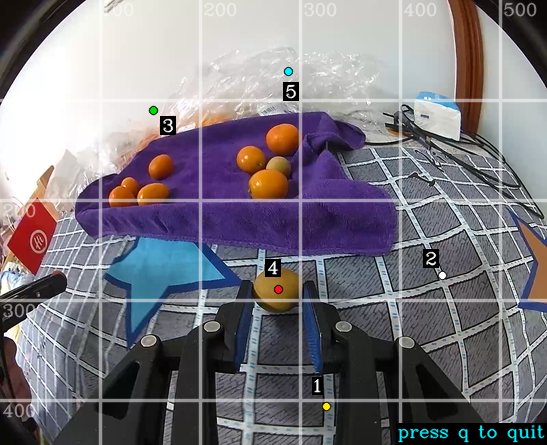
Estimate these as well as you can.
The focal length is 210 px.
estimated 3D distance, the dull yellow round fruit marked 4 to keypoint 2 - 4.4 inches.
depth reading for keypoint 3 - 15.9 inches.
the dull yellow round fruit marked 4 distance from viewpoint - 4.2 inches.
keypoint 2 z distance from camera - 4.3 inches.
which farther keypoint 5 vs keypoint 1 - Keypoint 5.
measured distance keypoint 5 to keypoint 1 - 17.3 inches.
